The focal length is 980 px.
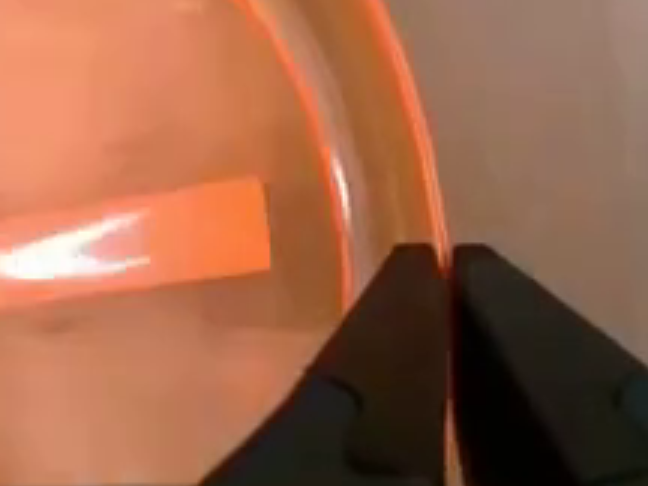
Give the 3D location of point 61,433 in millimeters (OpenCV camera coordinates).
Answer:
(-37, 26, 139)

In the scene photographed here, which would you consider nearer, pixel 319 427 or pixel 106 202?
pixel 319 427

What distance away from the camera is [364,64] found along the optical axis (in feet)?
0.422

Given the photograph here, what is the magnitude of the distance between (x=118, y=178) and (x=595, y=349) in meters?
0.076

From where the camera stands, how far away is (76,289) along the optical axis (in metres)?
0.137

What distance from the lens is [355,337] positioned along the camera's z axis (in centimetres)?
8.3

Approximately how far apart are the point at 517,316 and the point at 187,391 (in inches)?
2.44

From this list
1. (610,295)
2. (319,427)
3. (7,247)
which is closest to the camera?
(319,427)

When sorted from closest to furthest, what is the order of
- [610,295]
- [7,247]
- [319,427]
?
[319,427] → [610,295] → [7,247]

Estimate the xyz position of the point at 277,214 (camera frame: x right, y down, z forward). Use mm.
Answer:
(-6, -4, 131)

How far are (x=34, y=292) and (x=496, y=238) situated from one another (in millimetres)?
64

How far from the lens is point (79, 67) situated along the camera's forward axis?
134 mm

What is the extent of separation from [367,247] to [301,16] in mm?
32

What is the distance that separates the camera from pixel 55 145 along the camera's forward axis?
13.5 cm

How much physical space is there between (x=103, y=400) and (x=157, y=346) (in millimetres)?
11

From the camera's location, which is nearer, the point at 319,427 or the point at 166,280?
the point at 319,427

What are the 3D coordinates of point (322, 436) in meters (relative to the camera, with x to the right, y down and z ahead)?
(0.000, 0.013, 0.067)

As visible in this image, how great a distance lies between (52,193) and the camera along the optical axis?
0.136 meters

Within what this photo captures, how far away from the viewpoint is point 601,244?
4.64 inches

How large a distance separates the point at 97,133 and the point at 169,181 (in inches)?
0.48

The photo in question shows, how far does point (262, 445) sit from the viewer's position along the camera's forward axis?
0.220 feet

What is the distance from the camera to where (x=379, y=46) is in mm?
128
